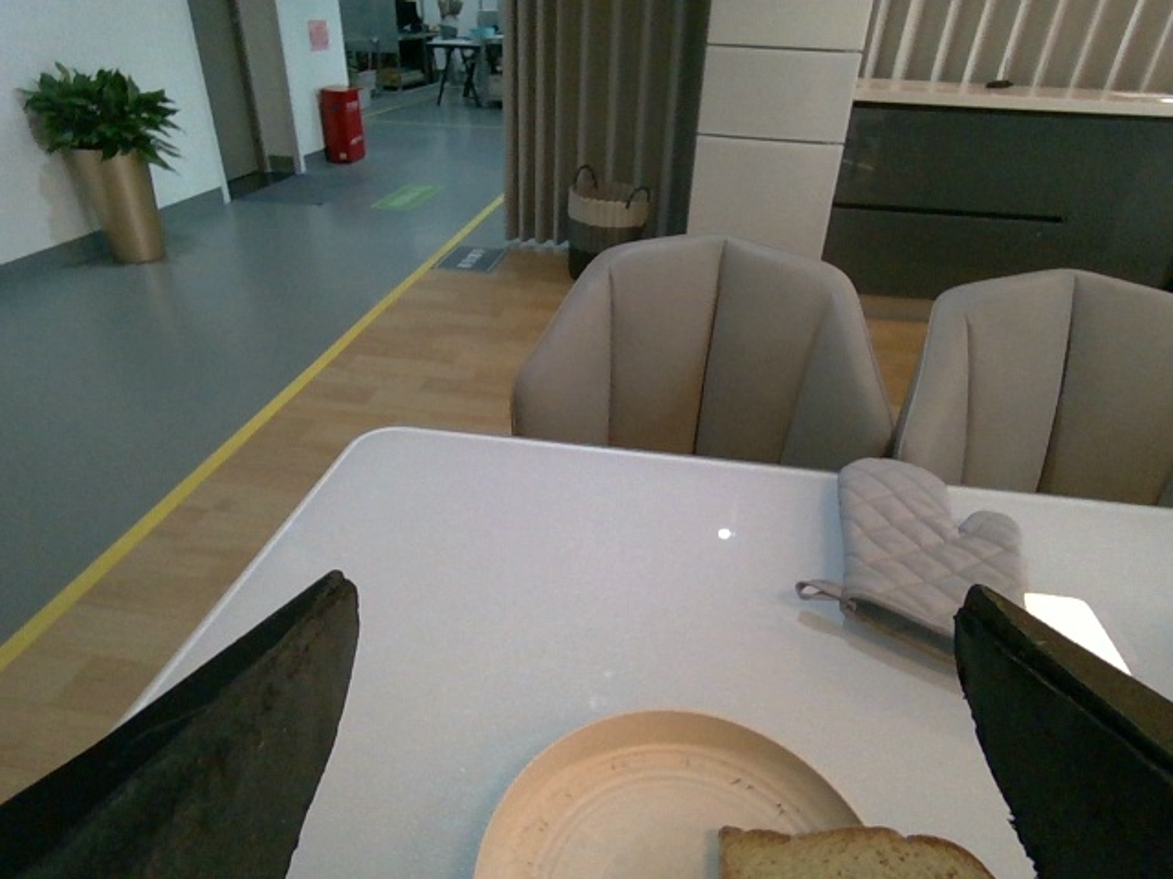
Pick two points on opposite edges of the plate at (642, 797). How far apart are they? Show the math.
Real span ≈ 18.9 cm
Edge pixels: (504, 794), (840, 794)
Apparent span = 840 − 504 = 336 px
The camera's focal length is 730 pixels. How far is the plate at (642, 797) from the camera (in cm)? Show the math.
Depth = focal length × real span ÷ apparent span = 730 × 18.9 ÷ 336 = 41.1 cm
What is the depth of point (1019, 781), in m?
0.086
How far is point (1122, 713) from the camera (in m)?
0.073
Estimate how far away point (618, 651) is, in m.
0.556
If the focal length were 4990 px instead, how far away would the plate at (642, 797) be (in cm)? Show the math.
Depth = focal length × real span ÷ apparent span = 4990 × 18.9 ÷ 336 = 280.7 cm
